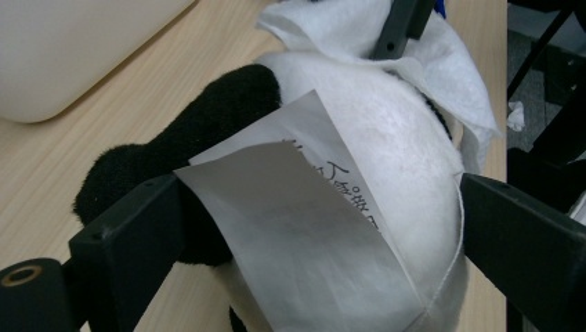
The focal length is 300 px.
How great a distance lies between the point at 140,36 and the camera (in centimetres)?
29.0

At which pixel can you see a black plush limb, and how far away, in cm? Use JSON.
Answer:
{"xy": [201, 145], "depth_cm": 9.9}

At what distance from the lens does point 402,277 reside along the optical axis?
0.07m

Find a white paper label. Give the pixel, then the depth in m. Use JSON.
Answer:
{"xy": [311, 228], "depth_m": 0.076}

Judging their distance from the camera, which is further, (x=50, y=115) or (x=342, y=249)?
(x=50, y=115)

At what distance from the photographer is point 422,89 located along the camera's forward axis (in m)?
0.12

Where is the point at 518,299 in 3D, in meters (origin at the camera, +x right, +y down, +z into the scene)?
(0.055, 0.032, 0.073)

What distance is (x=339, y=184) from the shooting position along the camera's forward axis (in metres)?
0.08

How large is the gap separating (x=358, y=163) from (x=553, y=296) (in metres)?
0.05

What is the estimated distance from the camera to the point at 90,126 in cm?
26.3

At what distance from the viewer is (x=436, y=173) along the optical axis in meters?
0.09

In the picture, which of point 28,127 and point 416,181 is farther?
point 28,127

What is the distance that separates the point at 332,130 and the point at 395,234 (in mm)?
33

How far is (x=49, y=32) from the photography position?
22.1cm

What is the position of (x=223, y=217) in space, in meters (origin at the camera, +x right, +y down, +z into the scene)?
(-0.018, 0.014, 0.079)

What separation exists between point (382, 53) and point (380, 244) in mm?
77

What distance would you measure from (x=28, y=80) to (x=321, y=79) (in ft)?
0.80

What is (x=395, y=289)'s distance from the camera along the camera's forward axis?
0.07 m
